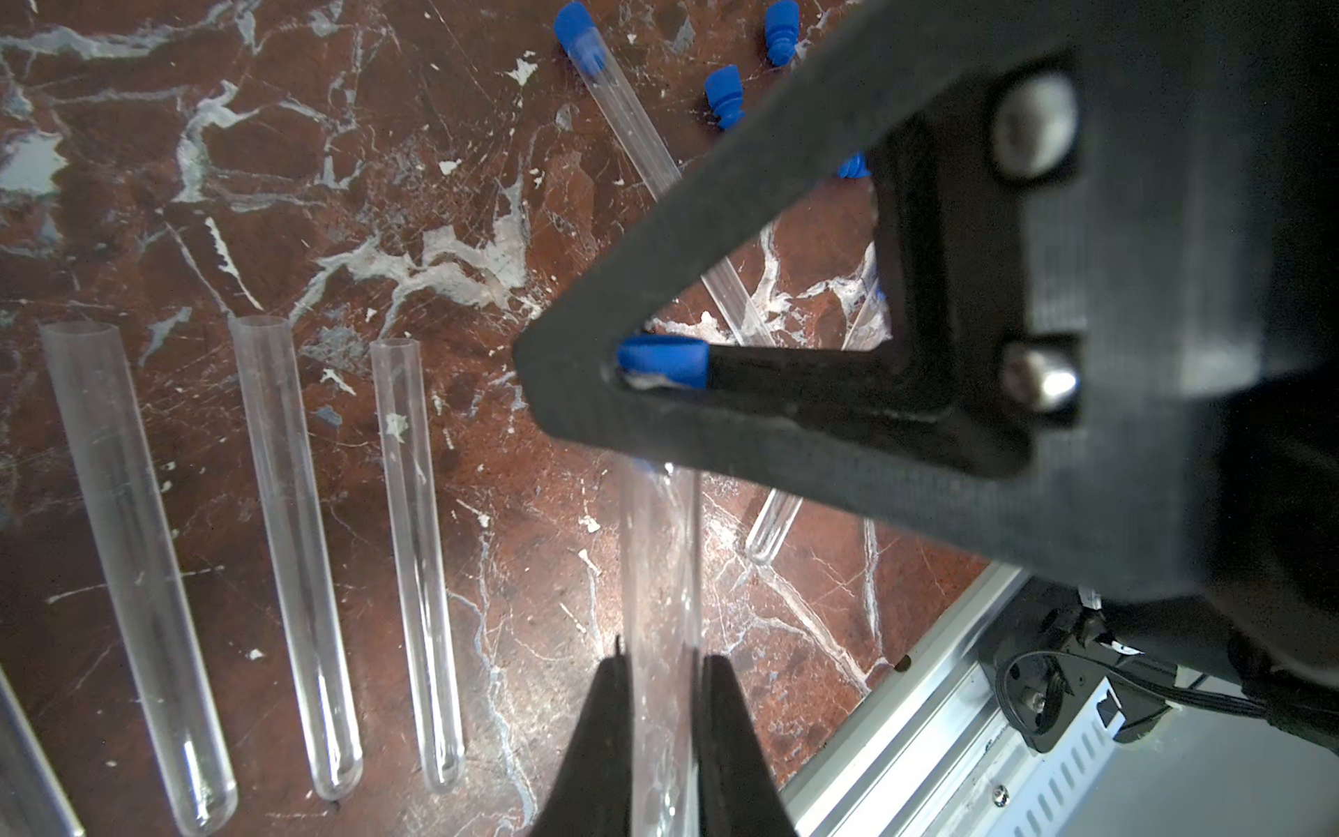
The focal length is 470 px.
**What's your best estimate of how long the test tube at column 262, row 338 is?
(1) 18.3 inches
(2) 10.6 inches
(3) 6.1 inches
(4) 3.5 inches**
3

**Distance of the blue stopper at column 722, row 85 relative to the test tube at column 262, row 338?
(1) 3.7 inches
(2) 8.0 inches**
2

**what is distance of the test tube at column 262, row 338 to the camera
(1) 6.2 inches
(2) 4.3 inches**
1

